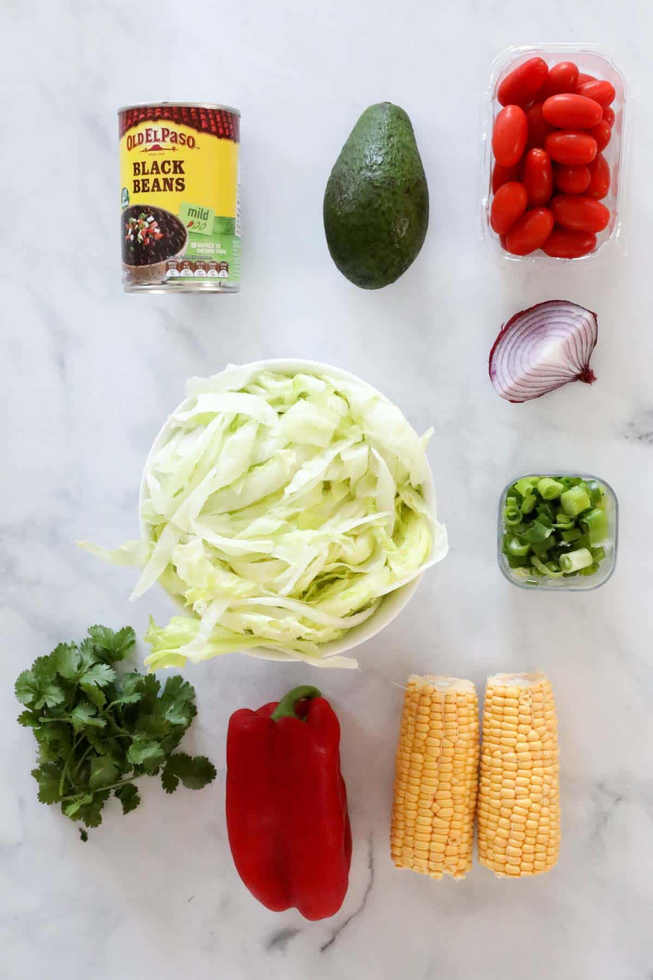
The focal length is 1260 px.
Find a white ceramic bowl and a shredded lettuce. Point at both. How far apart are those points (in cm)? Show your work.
White ceramic bowl: pixel (390, 599), depth ≈ 70.1 cm
Shredded lettuce: pixel (280, 514), depth ≈ 66.7 cm
Difference in the image plane ≈ 7.7 cm
Depth difference = 70.1 - 66.7 = 3.4 cm
Total distance = √(difference in the image plane² + depth difference²) = √(7.7² + 3.4²) = 8.4 cm
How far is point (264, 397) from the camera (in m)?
0.693
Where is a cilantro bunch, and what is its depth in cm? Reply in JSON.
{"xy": [106, 726], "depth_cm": 78.4}
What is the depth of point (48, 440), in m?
0.805
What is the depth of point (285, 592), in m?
0.659
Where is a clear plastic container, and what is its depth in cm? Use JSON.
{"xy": [610, 153], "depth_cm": 75.0}
